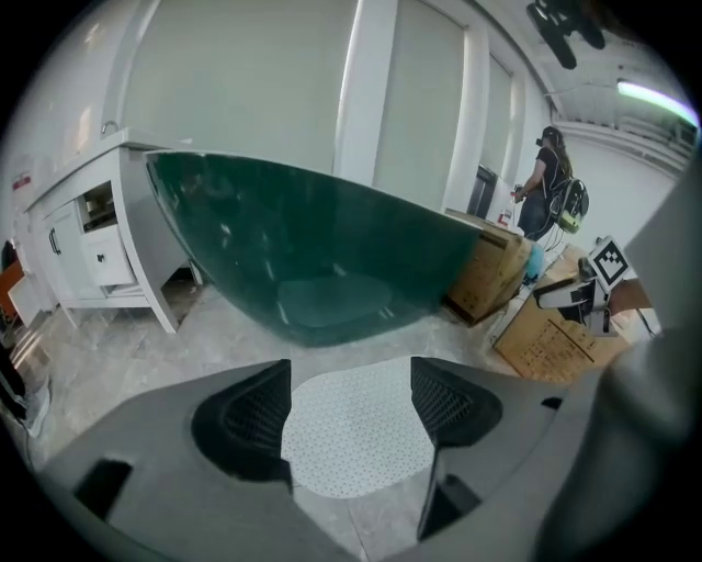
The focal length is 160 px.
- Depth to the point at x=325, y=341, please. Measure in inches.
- 23.8 inches
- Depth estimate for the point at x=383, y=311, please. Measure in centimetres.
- 59.3 centimetres
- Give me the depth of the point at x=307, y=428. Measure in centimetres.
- 36.7 centimetres
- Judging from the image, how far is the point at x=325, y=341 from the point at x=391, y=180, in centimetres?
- 117.3 centimetres
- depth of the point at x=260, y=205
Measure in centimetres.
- 23.5 centimetres
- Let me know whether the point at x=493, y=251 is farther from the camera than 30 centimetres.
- yes
